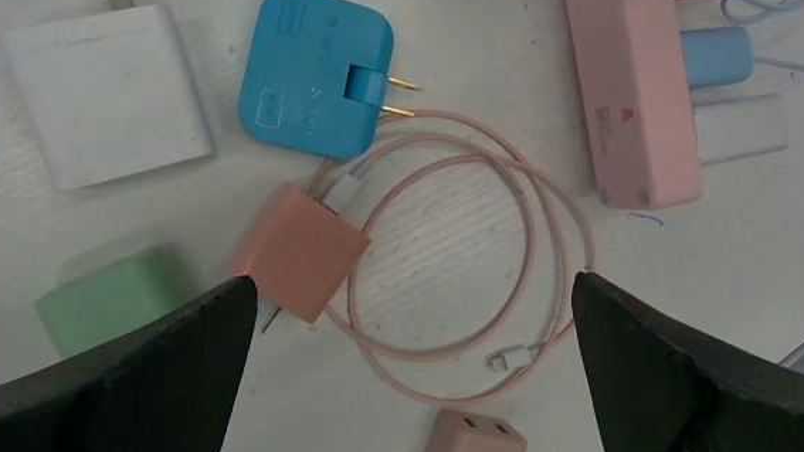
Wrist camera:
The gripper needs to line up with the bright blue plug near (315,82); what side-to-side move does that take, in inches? 1.7 in to the left
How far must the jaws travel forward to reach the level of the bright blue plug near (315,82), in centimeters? Around 10.0 cm
